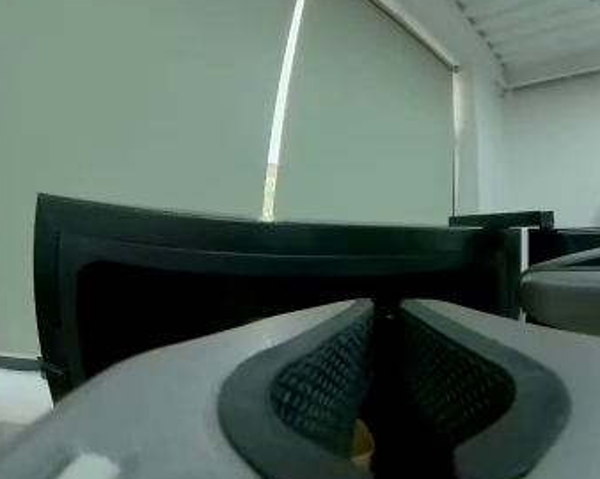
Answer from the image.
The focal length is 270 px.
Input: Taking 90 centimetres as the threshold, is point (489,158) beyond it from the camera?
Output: yes
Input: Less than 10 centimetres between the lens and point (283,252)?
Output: no
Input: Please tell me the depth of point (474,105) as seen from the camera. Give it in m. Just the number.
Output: 1.854
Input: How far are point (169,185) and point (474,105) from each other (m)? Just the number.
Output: 2.428
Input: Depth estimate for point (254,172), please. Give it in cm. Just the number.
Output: 113.9
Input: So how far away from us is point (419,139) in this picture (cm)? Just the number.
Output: 174.3
